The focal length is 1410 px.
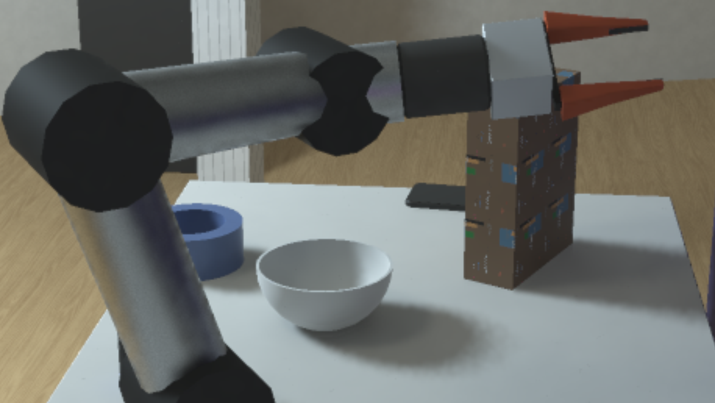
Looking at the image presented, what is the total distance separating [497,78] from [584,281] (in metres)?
0.428

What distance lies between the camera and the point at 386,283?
4.631 ft

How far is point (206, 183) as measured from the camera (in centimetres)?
183.8

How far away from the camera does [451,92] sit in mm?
1192

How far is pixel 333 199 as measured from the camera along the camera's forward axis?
5.849ft

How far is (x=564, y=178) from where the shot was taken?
1586 mm

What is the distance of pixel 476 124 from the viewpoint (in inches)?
58.25

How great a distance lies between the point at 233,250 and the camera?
155.9 cm

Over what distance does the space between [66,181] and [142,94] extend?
0.253 feet

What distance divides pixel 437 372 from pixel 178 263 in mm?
398

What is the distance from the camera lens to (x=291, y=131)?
115.5 cm

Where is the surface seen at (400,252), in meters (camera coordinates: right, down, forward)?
(0.049, 0.058, 1.620)

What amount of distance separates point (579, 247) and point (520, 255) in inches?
5.47

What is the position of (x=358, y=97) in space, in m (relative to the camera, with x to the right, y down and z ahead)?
(0.001, -0.087, 1.185)

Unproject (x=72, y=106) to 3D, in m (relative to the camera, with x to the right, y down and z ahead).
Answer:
(-0.187, -0.062, 0.925)

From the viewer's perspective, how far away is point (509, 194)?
4.869ft

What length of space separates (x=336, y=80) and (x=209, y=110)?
15.8 centimetres
